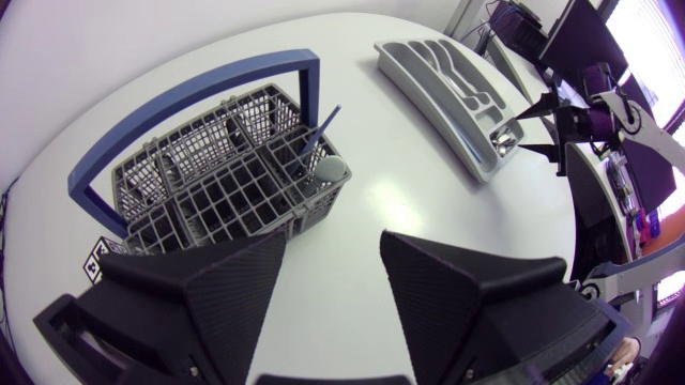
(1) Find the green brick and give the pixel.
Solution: Not in the image
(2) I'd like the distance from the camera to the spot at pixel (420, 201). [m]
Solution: 0.363 m
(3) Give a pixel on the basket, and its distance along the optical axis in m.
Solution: (203, 187), 0.192 m
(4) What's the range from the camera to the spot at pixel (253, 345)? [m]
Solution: 0.069 m
